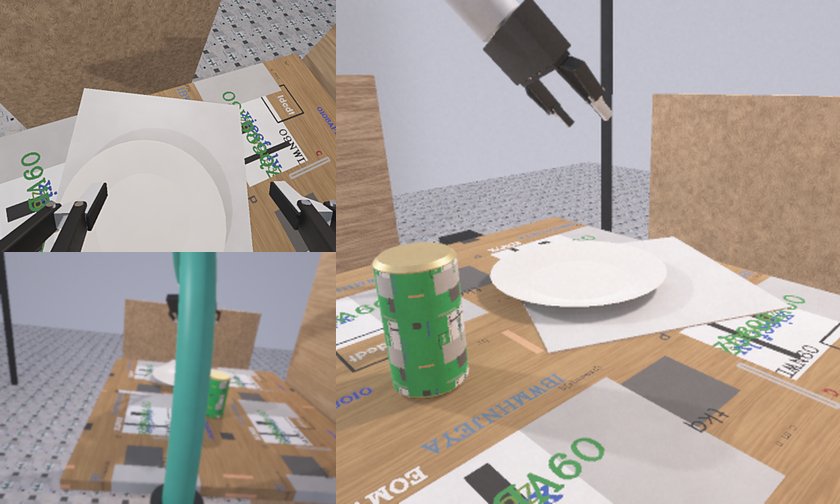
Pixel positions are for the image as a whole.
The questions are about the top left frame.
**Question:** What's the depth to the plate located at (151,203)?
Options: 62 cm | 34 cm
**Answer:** 34 cm

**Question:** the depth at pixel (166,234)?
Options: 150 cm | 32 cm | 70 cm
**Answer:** 32 cm

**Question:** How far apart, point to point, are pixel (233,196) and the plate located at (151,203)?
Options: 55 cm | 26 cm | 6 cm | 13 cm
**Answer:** 13 cm

